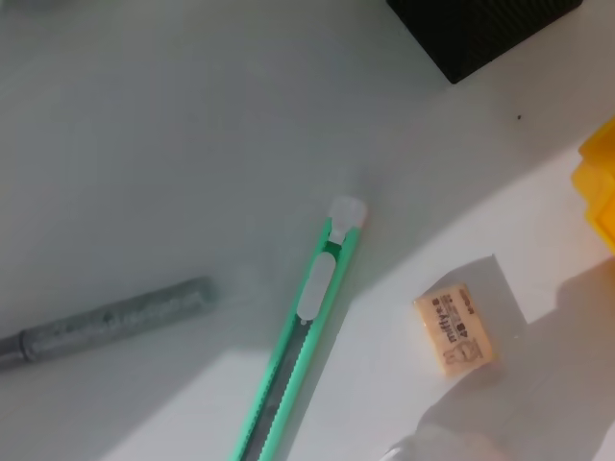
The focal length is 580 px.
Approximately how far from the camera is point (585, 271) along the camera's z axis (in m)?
0.234

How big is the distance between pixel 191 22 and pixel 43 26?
78 mm

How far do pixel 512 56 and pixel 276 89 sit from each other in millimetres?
108

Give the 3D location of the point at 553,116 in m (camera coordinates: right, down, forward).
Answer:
(0.103, -0.050, 0.253)

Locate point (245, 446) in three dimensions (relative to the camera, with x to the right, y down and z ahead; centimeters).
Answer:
(-2.6, 8.3, 22.6)

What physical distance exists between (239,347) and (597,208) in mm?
146

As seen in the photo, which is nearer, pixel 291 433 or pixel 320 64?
pixel 291 433

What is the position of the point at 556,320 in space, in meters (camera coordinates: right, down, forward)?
(0.095, 0.035, 0.230)

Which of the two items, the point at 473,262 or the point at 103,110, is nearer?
the point at 473,262

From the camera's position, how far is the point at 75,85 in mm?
286

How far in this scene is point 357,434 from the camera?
0.746ft

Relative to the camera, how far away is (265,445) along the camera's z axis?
8.83 inches

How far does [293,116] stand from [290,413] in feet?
0.427

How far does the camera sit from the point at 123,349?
0.811 ft

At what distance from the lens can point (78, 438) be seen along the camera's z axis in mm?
239

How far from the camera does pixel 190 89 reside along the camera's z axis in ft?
0.911

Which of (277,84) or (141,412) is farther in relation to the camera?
(277,84)

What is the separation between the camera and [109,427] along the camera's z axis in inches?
9.42

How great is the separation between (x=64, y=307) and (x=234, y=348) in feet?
0.257

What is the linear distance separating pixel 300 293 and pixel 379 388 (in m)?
0.049

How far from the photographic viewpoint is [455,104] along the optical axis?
0.260 meters
